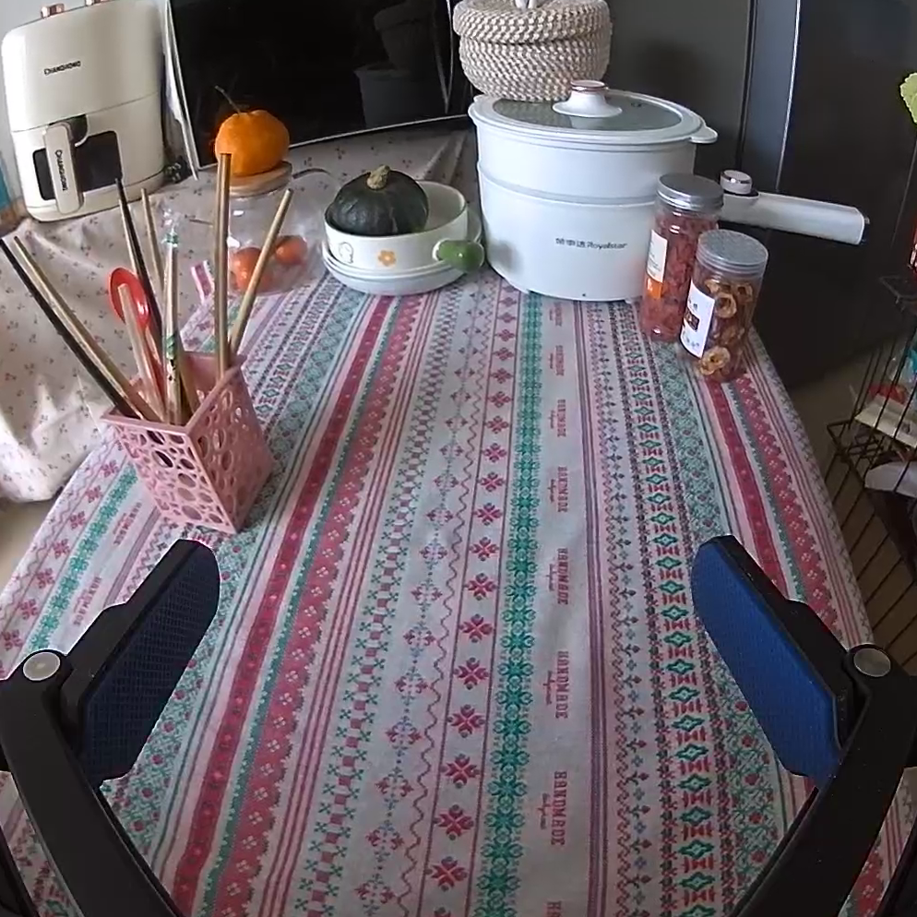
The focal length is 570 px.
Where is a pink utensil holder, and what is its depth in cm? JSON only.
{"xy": [205, 470], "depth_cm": 31.7}
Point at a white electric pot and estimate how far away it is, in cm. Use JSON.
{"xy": [569, 174], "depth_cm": 45.4}
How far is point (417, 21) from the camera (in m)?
0.617
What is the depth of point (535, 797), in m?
0.218
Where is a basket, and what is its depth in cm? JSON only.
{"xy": [528, 41], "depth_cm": 47.2}
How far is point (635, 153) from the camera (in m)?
0.434
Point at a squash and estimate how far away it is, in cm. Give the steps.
Location: (385, 199)
Opposite edges: (332, 201), (427, 201)
Size in pixels = 427 - 332 = 95 px
Actual size: about 9.7 cm
Depth = focal length * actual size / size in pixels = 570 * 9.7 / 95 = 58.2 cm
